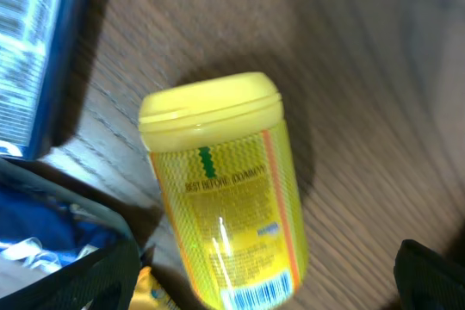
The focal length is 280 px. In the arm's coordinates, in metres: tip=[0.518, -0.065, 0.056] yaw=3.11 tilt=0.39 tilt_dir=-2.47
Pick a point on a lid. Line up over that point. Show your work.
Lid: pixel (200, 102)
Where the gripper would land: (254, 242)
Offset right in the image ≈ -0.018 m
Offset up in the image ≈ 0.050 m
Image right, in the arm's axes = (cos(yaw), sin(yaw)) = (cos(3.11), sin(3.11)) = (-1.000, 0.032)
Image up, in the arm's axes = (-sin(yaw), cos(yaw)) = (-0.032, -1.000)
Move = offset right × image right + offset up × image up = -0.018 × (-1.000, 0.032) + 0.050 × (-0.032, -1.000) = (0.016, -0.051) m
Target = tip + move = (0.518, -0.065) + (0.016, -0.051) = (0.534, -0.116) m
Length of the move = √(0.016² + (-0.051)²) = 0.053 m
Lined up already (within 0.02 m)? 0.053 ≥ 0.02, so no
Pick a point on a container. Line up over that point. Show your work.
Container: pixel (213, 129)
Where the gripper would land: (254, 242)
Offset right in the image ≈ -0.013 m
Offset up in the image ≈ 0.043 m
Image right, in the arm's axes = (cos(yaw), sin(yaw)) = (cos(3.11), sin(3.11)) = (-1.000, 0.032)
Image up, in the arm's axes = (-sin(yaw), cos(yaw)) = (-0.032, -1.000)
Move = offset right × image right + offset up × image up = -0.013 × (-1.000, 0.032) + 0.043 × (-0.032, -1.000) = (0.012, -0.043) m
Target = tip + move = (0.518, -0.065) + (0.012, -0.043) = (0.530, -0.108) m
Length of the move = √(0.012² + (-0.043)²) = 0.045 m
Lined up already (within 0.02 m)? 0.045 ≥ 0.02, so no
